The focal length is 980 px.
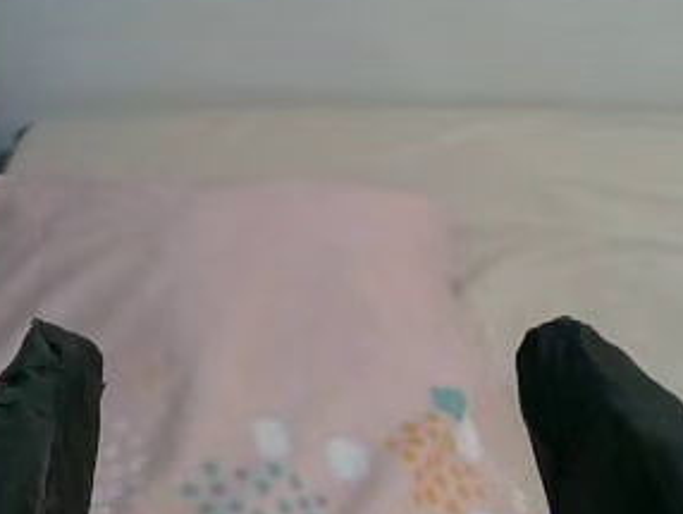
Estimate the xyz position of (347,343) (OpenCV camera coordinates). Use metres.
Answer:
(0.002, 0.045, 0.515)

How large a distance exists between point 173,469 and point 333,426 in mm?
83

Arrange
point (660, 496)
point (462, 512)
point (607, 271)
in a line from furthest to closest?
point (607, 271) → point (462, 512) → point (660, 496)

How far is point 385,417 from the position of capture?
1.561 ft

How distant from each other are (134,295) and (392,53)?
0.527m

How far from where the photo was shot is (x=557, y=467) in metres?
0.100

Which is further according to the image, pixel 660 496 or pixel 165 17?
pixel 165 17

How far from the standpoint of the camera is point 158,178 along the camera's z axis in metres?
0.850

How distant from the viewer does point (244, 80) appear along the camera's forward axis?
37.35 inches

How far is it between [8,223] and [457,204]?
1.382 ft

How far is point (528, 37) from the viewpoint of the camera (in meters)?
0.990

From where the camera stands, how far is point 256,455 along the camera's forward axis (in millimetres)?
430

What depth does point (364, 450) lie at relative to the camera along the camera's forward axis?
452mm

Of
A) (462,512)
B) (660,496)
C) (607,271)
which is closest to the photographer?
(660,496)

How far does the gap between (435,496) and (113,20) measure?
0.602 meters

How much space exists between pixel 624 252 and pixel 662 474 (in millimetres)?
812

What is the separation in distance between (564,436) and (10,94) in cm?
88.9

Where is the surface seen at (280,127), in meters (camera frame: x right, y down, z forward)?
(-0.060, -0.124, 0.940)

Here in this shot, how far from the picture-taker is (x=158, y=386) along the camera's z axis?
455 millimetres

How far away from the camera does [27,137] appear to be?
888mm

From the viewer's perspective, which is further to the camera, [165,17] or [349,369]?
[165,17]

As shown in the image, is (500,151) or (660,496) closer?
(660,496)

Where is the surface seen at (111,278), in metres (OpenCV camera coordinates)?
(-0.127, 0.012, 0.528)
